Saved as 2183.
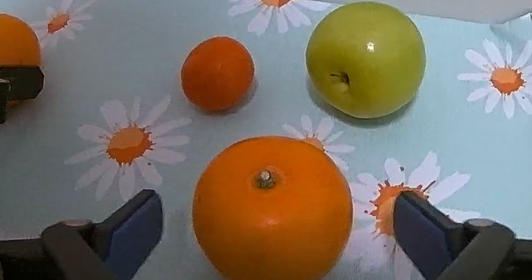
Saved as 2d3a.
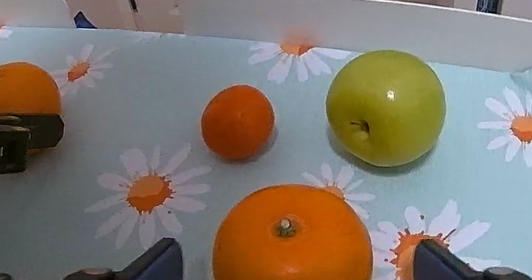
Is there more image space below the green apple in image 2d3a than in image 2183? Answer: No
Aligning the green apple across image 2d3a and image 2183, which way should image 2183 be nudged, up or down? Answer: Down
